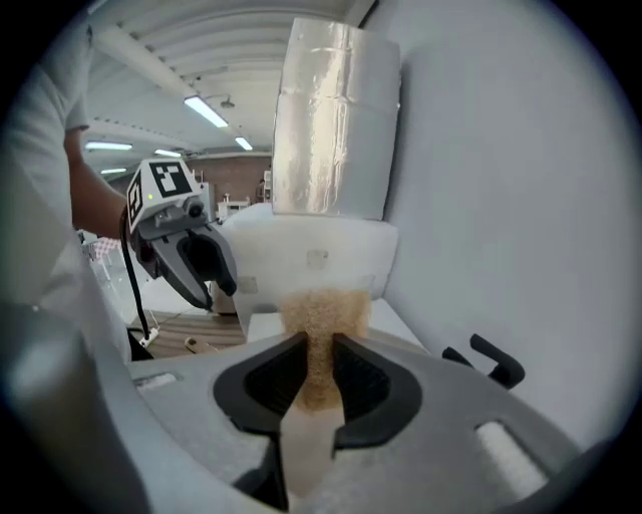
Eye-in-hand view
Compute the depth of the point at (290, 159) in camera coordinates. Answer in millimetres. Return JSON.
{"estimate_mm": 369}
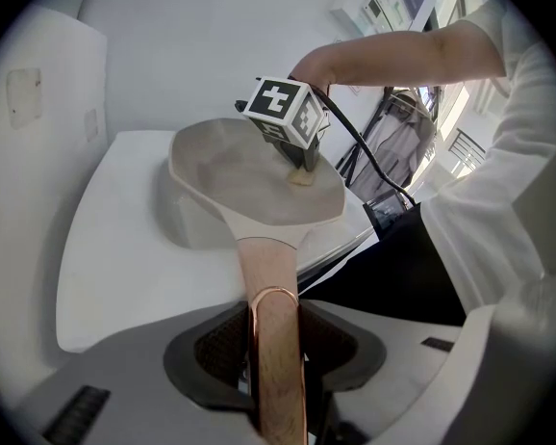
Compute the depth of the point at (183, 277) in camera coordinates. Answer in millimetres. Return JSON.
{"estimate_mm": 123}
